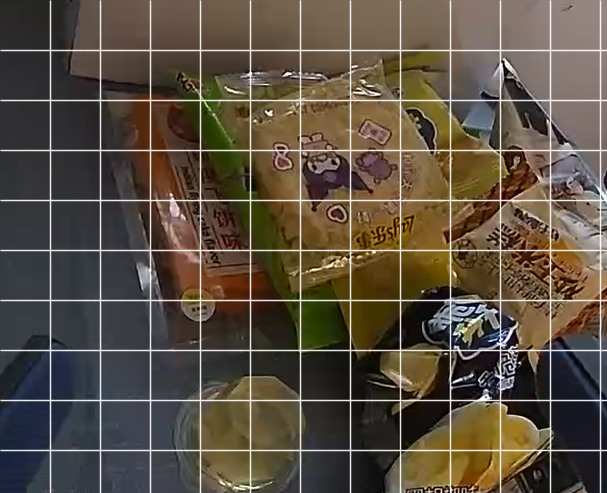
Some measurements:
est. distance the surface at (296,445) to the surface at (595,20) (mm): 772
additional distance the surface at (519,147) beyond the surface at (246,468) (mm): 114
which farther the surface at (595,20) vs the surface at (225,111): surface at (595,20)
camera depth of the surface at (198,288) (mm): 220
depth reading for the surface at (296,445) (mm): 201
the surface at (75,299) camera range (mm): 207
